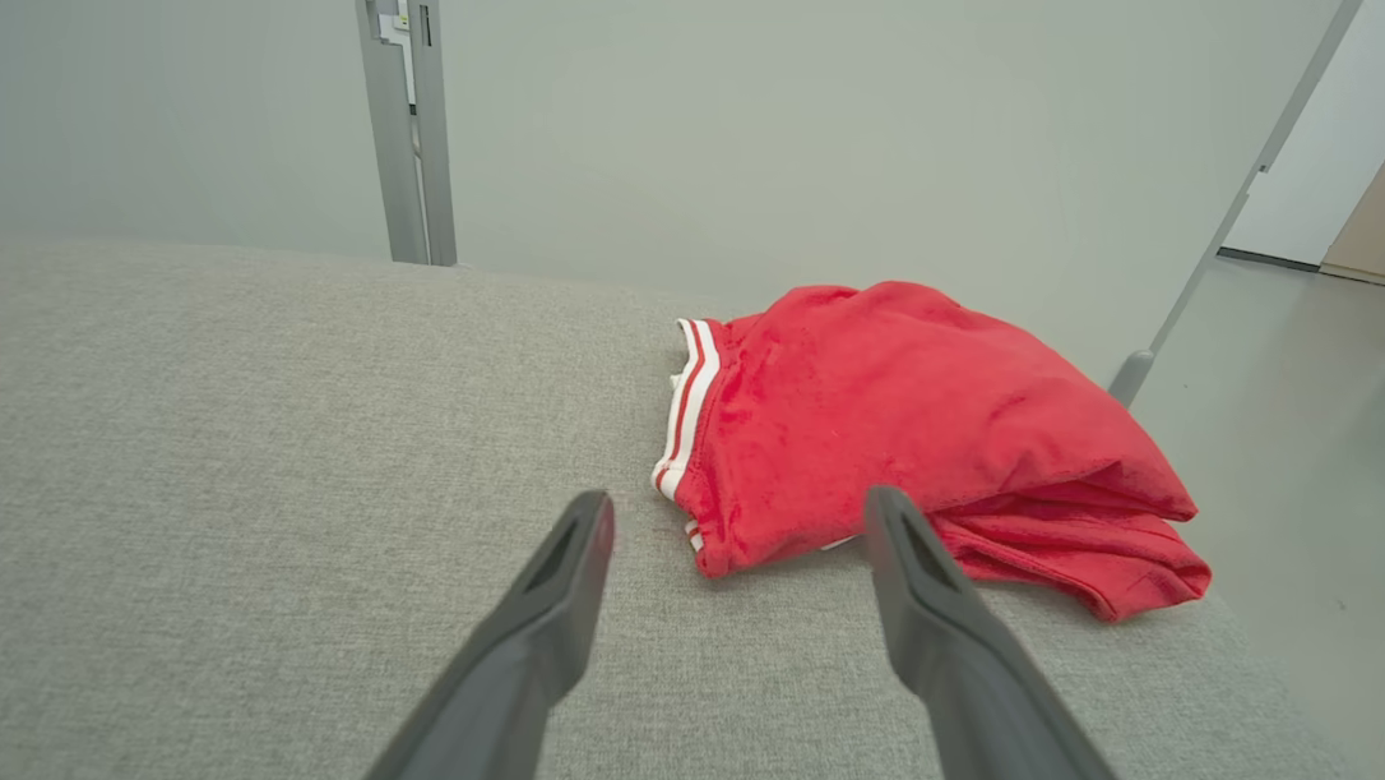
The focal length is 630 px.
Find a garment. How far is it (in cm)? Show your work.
Location: (853, 391)
Edges: (670, 414), (1170, 469)
Span in pixels = √((1170 − 670)² + (469 − 414)²) = 503 px
Real span ≈ 21.3 cm
Distance from the camera = focal length × real span ÷ span in pixels = 630 × 21.3 ÷ 503 = 26.7 cm
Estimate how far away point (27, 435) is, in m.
0.230
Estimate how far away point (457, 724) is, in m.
0.066
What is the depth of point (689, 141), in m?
0.693
